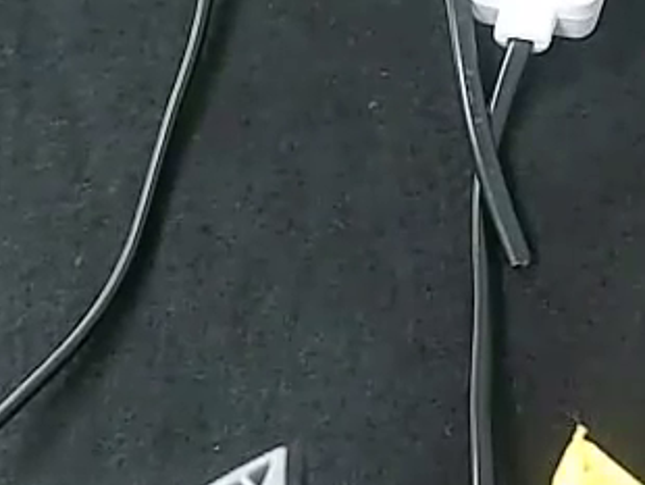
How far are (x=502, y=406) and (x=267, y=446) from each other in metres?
0.047

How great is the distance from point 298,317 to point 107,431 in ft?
0.148

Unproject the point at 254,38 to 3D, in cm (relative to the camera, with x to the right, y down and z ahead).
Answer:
(-1.6, -4.7, 22.2)

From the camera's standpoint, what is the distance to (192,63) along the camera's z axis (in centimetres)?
22.0

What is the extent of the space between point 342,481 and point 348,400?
1.6 centimetres

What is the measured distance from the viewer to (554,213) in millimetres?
194

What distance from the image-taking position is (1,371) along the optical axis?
0.655 feet

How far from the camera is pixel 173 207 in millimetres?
208

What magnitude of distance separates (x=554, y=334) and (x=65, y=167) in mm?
114

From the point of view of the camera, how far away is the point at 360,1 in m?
0.222

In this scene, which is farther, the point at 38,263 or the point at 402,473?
the point at 38,263

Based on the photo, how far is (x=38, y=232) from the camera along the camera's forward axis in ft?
0.694

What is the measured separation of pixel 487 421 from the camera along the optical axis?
0.178 metres

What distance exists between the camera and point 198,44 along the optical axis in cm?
22.1

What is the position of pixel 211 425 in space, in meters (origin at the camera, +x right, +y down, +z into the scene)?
(-0.022, 0.037, 0.188)

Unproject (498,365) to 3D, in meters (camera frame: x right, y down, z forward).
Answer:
(0.034, 0.024, 0.183)

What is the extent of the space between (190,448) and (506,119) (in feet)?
0.312

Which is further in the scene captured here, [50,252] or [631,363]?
[50,252]

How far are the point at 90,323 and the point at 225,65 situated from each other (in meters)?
0.067

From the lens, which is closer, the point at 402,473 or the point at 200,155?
the point at 402,473

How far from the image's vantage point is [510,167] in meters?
0.200
